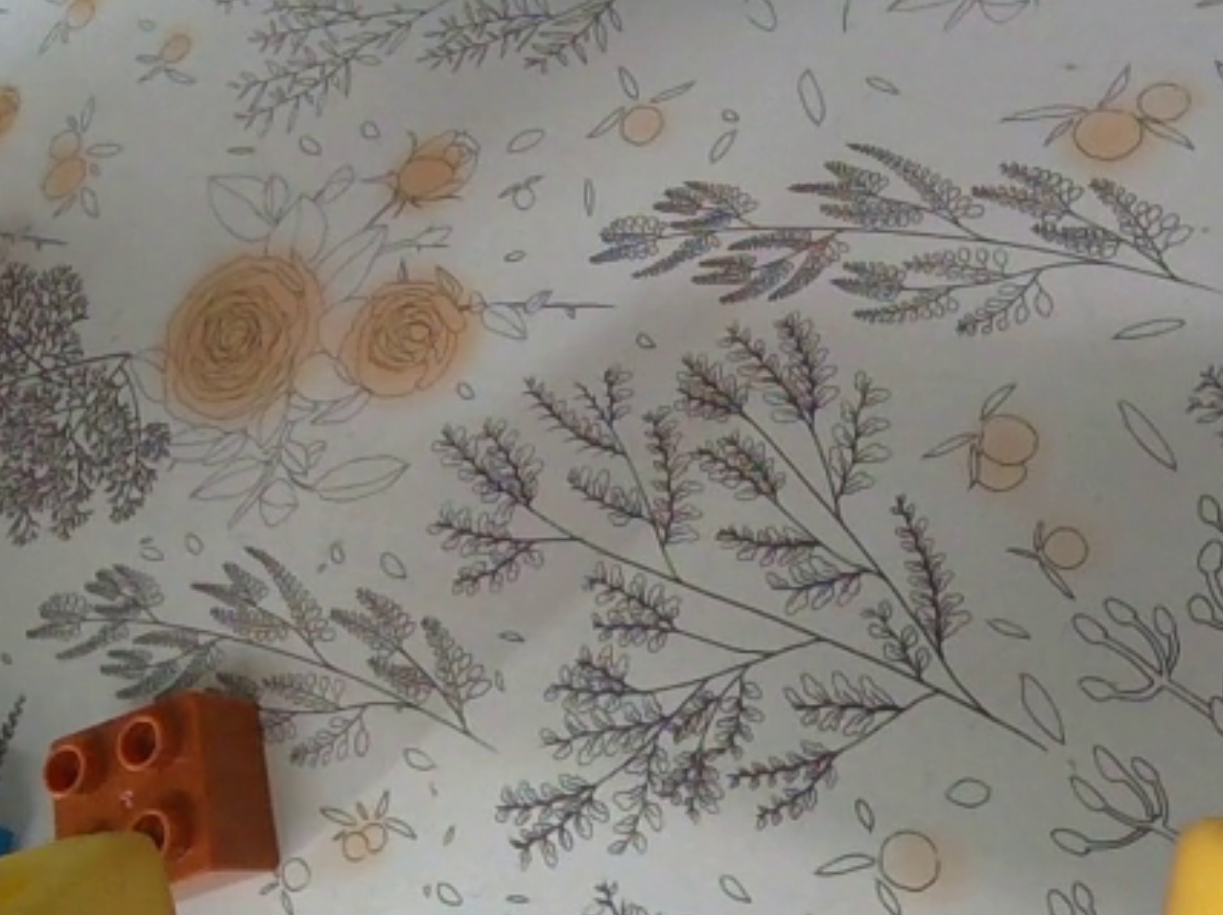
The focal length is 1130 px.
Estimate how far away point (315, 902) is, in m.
0.199
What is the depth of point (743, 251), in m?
0.214
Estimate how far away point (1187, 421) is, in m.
0.180
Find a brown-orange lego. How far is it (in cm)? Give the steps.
Position in the image: (165, 781)
Opposite edges: (53, 806), (266, 775)
Apparent span = √((266 - 53)² + (806 - 775)²) = 215 px
Actual span ≈ 3.7 cm
Depth = focal length · actual span / apparent span = 1130 · 3.7 / 215 = 19.4 cm
